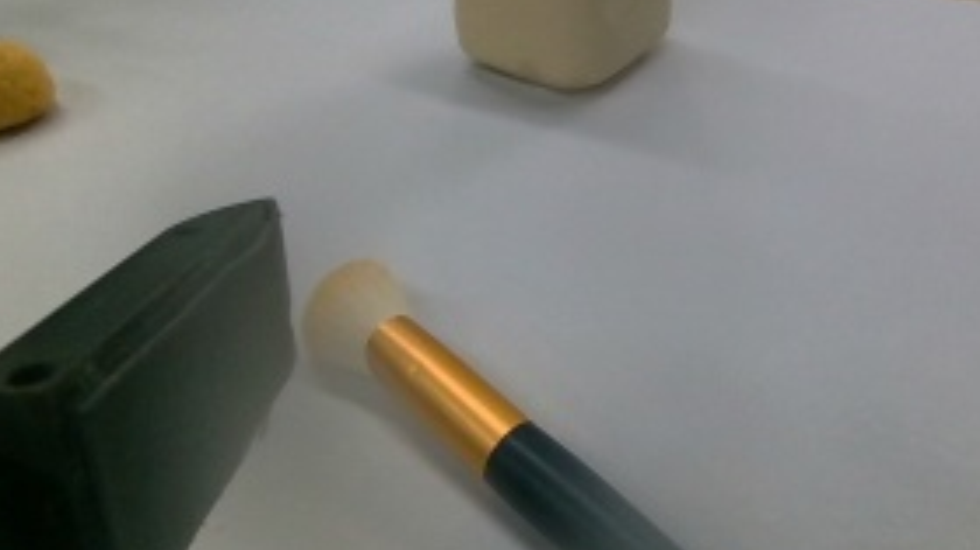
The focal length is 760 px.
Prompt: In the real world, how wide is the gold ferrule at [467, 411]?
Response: 15 mm

